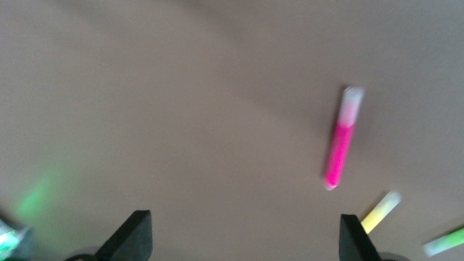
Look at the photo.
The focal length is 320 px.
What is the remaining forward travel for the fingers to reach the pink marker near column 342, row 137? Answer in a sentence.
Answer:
The fingertips would draw level with the pink marker near column 342, row 137 after a forward move of 14.7 centimeters.
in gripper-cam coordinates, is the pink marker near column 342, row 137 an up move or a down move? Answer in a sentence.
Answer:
In the gripper's camera frame, the direction toward the pink marker near column 342, row 137 is up.
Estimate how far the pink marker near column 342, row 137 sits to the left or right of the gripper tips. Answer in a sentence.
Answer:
Compared with the fingertips, the pink marker near column 342, row 137 sits off to the side by 8.5 centimeters to the right.
